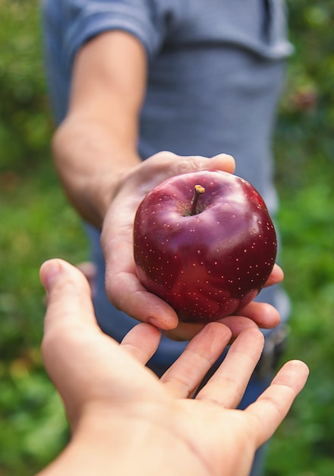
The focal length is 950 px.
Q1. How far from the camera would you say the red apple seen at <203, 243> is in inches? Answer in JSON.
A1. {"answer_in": 20.1}

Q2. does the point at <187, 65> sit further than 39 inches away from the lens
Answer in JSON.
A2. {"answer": false}

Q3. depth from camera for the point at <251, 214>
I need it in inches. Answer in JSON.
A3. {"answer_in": 20.5}

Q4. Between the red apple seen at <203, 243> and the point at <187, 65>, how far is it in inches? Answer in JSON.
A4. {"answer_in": 7.6}

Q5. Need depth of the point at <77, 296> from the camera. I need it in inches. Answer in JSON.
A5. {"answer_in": 18.9}

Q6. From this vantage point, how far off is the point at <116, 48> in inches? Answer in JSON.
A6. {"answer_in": 24.0}

